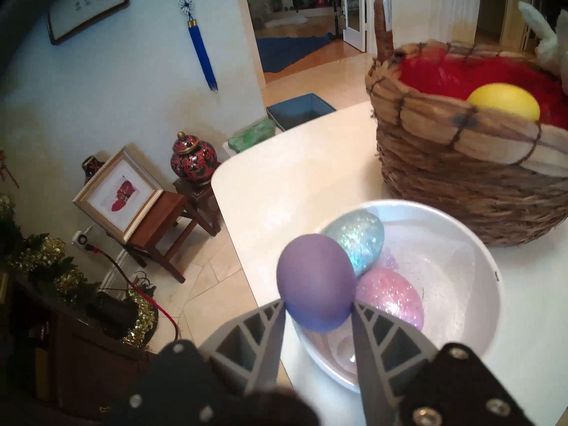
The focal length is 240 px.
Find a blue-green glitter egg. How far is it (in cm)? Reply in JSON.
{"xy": [358, 230], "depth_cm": 16.9}
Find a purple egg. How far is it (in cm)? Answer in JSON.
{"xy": [314, 273], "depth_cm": 11.3}
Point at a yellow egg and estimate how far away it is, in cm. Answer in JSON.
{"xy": [507, 97], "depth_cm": 13.9}
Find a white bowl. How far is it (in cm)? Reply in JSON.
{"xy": [438, 254], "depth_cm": 18.8}
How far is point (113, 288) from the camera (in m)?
1.002
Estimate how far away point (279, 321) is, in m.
0.106
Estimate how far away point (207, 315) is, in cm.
102.4
